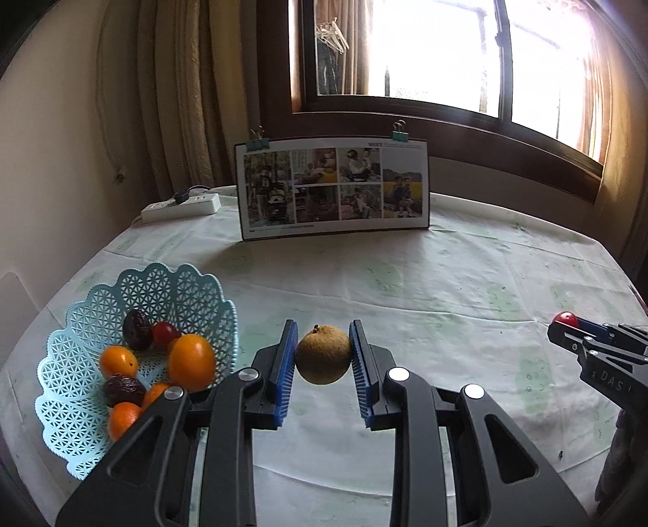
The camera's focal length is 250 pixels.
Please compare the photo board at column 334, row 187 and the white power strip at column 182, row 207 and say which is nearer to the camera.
That would be the photo board.
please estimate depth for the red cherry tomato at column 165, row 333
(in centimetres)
Its depth is about 18.7 centimeters.
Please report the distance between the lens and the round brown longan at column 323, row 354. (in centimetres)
Maybe 9.9 centimeters.
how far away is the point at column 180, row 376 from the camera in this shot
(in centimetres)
About 13.9 centimeters.
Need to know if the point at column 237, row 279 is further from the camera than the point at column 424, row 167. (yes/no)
no
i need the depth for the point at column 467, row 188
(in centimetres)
Somewhere near 65.9 centimeters.
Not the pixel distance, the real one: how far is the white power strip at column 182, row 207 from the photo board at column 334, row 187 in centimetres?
About 31.3 centimeters apart.
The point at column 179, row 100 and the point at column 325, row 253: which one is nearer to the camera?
The point at column 325, row 253 is closest.
